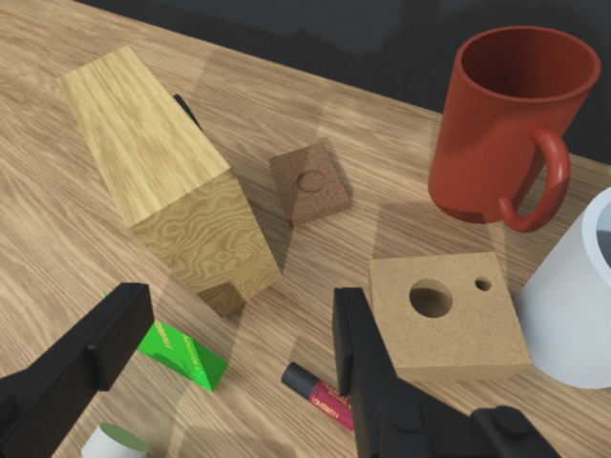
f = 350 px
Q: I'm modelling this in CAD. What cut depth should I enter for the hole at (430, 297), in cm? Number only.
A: 2.9
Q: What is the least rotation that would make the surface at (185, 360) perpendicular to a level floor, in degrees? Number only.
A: 18
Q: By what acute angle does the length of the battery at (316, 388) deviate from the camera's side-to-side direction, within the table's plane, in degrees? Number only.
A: 33
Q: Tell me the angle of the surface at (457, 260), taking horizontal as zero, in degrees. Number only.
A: 0
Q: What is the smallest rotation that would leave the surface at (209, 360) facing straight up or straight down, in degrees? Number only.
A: 90
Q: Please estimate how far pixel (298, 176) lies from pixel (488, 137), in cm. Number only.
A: 14.9
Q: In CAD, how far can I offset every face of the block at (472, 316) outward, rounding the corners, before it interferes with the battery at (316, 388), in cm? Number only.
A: 1.8
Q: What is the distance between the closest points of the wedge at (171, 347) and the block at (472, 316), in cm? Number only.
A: 9.6
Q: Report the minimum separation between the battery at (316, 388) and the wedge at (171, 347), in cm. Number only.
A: 4.0
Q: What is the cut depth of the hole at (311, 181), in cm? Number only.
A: 0.4
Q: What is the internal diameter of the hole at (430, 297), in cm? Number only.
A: 2.3
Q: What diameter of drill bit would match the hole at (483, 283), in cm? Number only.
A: 0.9
